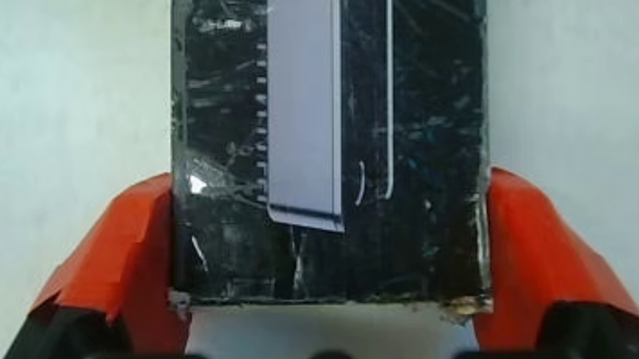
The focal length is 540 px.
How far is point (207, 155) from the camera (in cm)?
10.4
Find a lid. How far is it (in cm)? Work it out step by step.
Location: (331, 18)
Endpoints: (172, 49), (482, 47)
Span in the image = sqrt((482 - 172)^2 + (49 - 47)^2) = 310 px
Actual span: about 6.1 cm
Depth = focal length * actual span / span in the image = 540 * 6.1 / 310 = 10.6 cm
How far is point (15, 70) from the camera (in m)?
0.15
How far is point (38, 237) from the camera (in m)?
0.14
